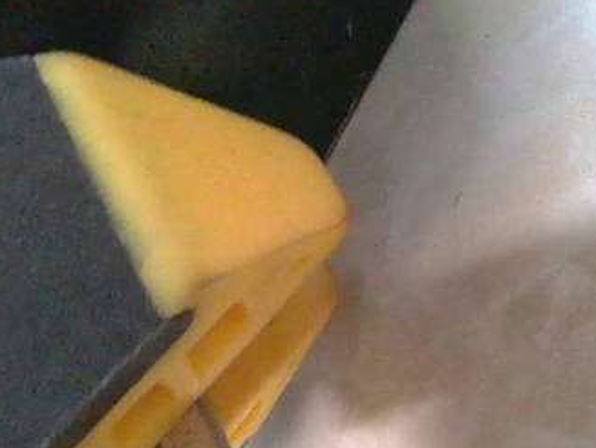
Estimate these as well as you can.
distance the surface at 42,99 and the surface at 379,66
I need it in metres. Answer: The distance is about 0.078 m.
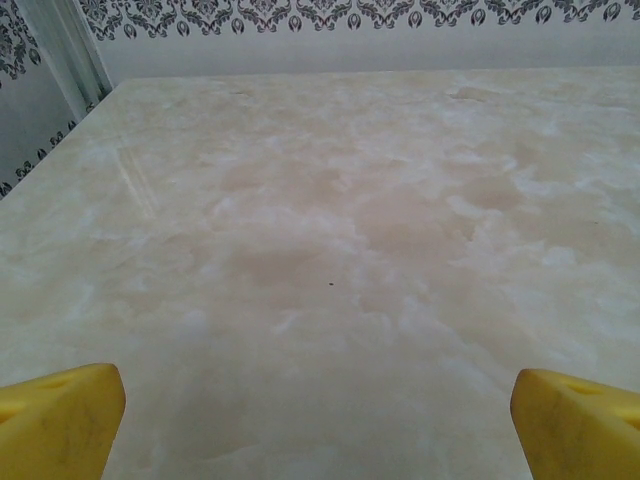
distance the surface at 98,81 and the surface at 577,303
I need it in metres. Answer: The distance is about 0.503 m.
